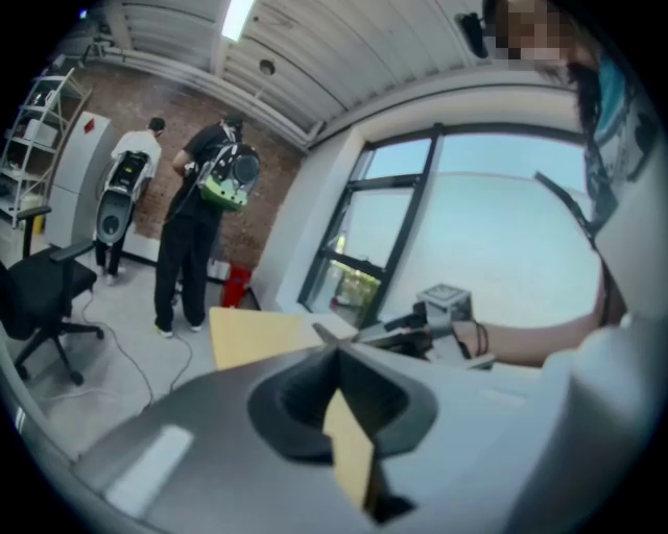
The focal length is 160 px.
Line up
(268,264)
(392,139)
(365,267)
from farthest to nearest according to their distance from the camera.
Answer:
1. (268,264)
2. (392,139)
3. (365,267)

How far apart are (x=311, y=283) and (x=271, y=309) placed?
1.870ft

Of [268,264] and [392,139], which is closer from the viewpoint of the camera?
[392,139]

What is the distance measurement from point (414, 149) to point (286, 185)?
210.6 centimetres

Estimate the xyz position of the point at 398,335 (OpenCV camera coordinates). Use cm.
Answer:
(8.6, 9.3, 19.7)

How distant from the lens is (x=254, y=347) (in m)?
0.38

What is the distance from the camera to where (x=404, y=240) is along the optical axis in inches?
44.22

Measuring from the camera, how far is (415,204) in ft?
3.67

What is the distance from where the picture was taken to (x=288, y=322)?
604 mm

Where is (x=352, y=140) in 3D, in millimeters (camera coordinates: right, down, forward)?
(216, -1636, 1692)

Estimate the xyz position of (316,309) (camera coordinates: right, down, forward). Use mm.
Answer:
(-243, 549, 2004)

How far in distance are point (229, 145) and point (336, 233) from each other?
4.564ft

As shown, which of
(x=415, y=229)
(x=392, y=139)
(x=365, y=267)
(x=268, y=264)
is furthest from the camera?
(x=268, y=264)

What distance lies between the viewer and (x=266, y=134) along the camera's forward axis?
2021 millimetres

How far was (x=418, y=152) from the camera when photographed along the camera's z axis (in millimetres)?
1351

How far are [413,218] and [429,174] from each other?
1.465 ft

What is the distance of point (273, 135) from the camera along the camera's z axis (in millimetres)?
2096

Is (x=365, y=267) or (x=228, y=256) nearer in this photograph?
(x=365, y=267)

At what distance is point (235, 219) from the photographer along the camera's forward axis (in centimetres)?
219.0

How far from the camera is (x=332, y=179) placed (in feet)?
5.66

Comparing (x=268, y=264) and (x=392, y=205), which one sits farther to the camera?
(x=268, y=264)

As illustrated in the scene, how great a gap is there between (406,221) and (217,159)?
1.37 metres

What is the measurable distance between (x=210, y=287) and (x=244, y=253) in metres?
0.77
